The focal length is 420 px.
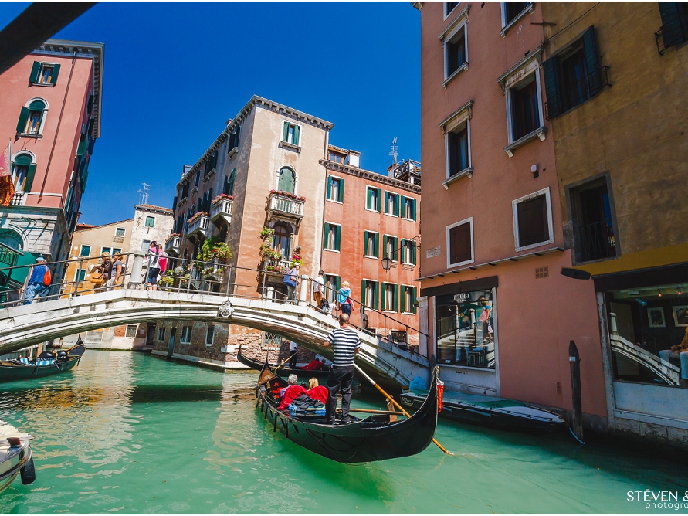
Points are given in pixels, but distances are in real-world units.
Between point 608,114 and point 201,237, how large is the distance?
15.1m

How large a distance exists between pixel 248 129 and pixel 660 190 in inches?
561

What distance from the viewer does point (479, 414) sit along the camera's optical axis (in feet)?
22.4

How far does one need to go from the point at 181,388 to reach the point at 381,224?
10.3m

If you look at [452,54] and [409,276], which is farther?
[409,276]

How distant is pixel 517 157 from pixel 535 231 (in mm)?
1540

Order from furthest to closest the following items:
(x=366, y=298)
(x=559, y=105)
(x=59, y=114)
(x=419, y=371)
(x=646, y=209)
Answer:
(x=366, y=298) > (x=59, y=114) > (x=419, y=371) > (x=559, y=105) > (x=646, y=209)

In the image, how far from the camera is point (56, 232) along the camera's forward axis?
1278 centimetres

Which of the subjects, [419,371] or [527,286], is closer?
[527,286]

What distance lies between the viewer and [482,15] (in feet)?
31.3

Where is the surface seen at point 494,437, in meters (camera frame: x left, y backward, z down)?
(-2.30, -6.39, 2.74)

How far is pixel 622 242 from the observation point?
585 cm

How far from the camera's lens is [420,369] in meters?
9.59

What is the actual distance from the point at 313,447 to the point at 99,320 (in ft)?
16.3

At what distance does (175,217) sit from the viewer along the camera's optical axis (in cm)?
2430

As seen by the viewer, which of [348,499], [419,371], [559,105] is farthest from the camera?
[419,371]

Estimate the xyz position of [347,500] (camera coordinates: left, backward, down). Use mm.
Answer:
(-39, -4078, 2359)

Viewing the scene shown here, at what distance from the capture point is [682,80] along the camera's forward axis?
18.1ft

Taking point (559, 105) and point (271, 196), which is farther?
point (271, 196)

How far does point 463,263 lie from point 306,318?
12.0 ft

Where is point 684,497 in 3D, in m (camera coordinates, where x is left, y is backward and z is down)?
(-3.44, -4.22, 2.42)

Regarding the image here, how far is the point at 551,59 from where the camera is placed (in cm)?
756

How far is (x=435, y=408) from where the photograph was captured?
391cm
